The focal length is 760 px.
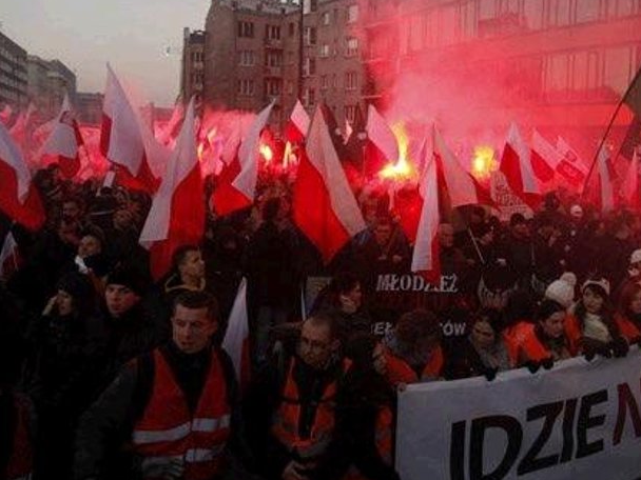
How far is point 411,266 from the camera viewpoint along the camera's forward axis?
292 inches

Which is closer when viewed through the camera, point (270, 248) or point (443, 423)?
point (443, 423)

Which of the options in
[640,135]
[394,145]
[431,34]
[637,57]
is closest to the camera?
[394,145]

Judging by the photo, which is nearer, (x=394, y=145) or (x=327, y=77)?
(x=394, y=145)

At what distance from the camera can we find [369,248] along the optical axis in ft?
24.9

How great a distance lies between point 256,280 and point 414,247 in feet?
5.77

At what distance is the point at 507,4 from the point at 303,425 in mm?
39032

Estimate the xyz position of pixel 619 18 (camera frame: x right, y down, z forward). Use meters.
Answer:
(12.83, -9.53, 32.49)

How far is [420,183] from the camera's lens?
9.03 meters

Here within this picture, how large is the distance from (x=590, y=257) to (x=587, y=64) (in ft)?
83.3

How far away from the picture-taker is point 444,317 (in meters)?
7.31

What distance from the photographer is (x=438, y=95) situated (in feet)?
139

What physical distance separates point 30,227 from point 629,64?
29.7 meters

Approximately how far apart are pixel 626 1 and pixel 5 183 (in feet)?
101

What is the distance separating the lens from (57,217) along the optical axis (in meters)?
8.84

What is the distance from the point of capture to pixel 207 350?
3.70 meters

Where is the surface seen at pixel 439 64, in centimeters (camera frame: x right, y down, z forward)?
(677, -1002, 4352)

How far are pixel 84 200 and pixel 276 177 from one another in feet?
19.0

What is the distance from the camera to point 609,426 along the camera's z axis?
17.1ft

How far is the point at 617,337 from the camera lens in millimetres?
5515

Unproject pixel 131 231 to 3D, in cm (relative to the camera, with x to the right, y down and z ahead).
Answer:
(-215, -10, 877)

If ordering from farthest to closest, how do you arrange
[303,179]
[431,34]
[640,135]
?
[431,34]
[640,135]
[303,179]

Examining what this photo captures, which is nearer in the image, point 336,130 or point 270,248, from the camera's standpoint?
point 270,248
